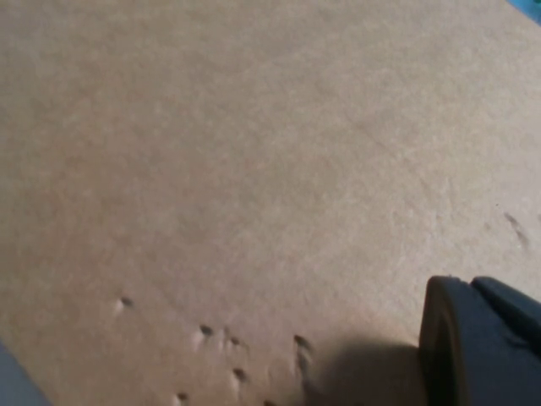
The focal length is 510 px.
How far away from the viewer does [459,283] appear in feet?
0.367

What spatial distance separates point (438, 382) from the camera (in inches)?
4.20

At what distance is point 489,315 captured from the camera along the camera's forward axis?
0.096m

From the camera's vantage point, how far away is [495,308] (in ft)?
0.327

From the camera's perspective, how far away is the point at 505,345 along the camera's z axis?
3.39 inches

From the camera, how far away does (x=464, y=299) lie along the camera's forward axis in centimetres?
10.2

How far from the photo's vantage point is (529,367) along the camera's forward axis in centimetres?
8.0

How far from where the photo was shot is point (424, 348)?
11.8cm

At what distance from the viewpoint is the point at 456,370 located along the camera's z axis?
8.1 cm
